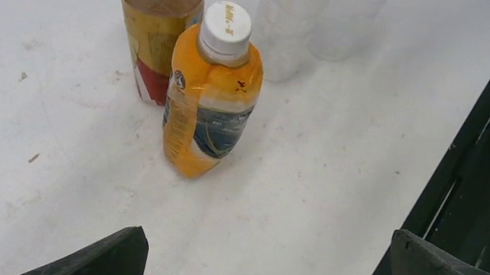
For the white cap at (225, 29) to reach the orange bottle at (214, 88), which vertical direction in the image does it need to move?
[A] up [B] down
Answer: [B]
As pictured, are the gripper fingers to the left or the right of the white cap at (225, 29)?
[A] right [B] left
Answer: [A]
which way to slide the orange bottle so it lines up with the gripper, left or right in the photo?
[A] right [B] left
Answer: [A]
